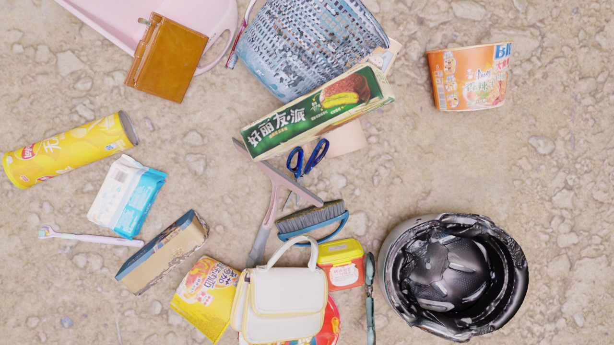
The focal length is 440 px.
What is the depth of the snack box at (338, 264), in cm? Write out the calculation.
Edge pixels: (341, 239), (341, 290)
True size across the line of sight ~ 9.7 cm
Size in pixels = 290 - 239 = 51 px
Distance = focal length * true size / size in pixels = 440 * 9.7 / 51 = 83.7 cm
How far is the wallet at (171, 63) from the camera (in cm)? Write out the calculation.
Edge pixels: (175, 22), (146, 92)
True size across the line of sight ~ 12.9 cm
Size in pixels = sqrt((175 - 146)**2 + (92 - 22)**2) = 76 px
Distance = focal length * true size / size in pixels = 440 * 12.9 / 76 = 74.7 cm
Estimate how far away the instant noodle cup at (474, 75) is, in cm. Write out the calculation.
Edge pixels: (426, 53), (510, 53)
True size across the line of sight ~ 15.6 cm
Size in pixels = 510 - 426 = 84 px
Distance = focal length * true size / size in pixels = 440 * 15.6 / 84 = 81.7 cm
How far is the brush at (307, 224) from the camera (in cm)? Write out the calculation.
Edge pixels: (278, 236), (349, 214)
True size across the line of sight ~ 14.3 cm
Size in pixels = sqrt((349 - 278)**2 + (236 - 214)**2) = 74 px
Distance = focal length * true size / size in pixels = 440 * 14.3 / 74 = 85.0 cm
